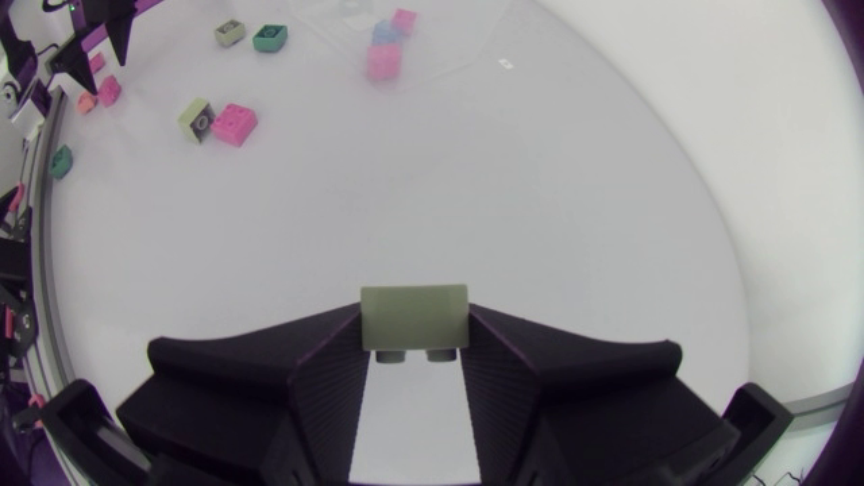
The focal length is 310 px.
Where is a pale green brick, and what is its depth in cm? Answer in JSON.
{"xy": [415, 321], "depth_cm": 8.5}
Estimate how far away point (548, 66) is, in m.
0.370
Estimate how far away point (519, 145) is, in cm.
29.5
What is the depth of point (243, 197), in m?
0.221
